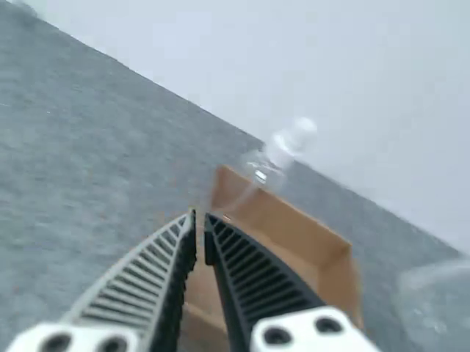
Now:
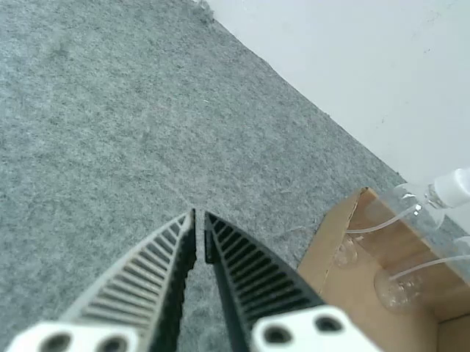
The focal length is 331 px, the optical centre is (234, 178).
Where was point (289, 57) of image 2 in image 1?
[134, 49]
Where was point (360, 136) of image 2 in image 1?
[222, 115]
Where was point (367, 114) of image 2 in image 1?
[222, 93]
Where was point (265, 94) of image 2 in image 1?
[116, 91]
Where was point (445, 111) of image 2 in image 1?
[284, 80]
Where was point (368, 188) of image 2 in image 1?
[226, 166]
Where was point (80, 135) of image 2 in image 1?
out of view
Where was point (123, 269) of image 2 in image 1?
on the gripper
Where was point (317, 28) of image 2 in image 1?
[152, 17]
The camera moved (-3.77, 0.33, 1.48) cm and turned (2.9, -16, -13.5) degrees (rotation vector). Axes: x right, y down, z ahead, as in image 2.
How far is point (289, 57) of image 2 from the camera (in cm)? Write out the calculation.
Same point in image 1: (134, 49)
Lens distortion: small
Without the rotation = (134, 49) rotated by (-2.9, 16, 13.5) degrees = (258, 63)
Shift in x = 258 - 289 = -31 px
Pixels from centre = 258 - 234 = 24 px
Depth = (focal length × move right - pixels from centre × move ahead) / shift = (331 × (-3.77) - 24 × 1.48) / (-31) = (-1247.87 - 35.52) / (-31) = -1283.39 / (-31) = 41.4 cm
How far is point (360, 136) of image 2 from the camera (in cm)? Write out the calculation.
Same point in image 1: (222, 115)
Lens distortion: small
Without the rotation = (222, 115) rotated by (-2.9, 16, 13.5) degrees = (329, 140)
Shift in x = 329 - 360 = -31 px
Pixels from centre = 329 - 234 = 95 px
Depth = (focal length × move right - pixels from centre × move ahead) / shift = (331 × (-3.77) - 95 × 1.48) / (-31) = (-1247.87 - 140.6) / (-31) = -1388.47 / (-31) = 44.8 cm
